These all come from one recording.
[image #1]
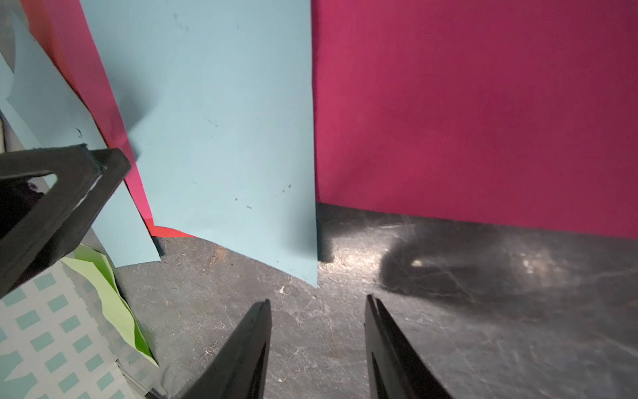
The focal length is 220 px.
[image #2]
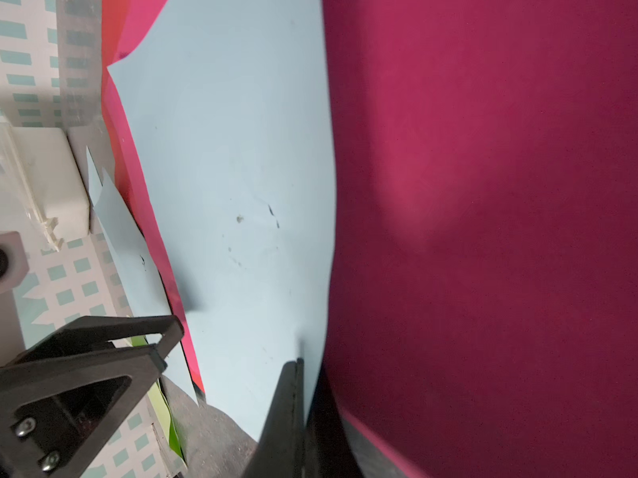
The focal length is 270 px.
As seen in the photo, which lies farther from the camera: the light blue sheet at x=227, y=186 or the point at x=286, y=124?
the light blue sheet at x=227, y=186
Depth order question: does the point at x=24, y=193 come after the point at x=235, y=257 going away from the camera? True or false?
true
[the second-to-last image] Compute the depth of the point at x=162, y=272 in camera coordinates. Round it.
9 inches
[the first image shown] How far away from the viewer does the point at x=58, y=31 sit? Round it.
7 inches
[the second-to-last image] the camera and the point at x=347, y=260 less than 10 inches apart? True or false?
true
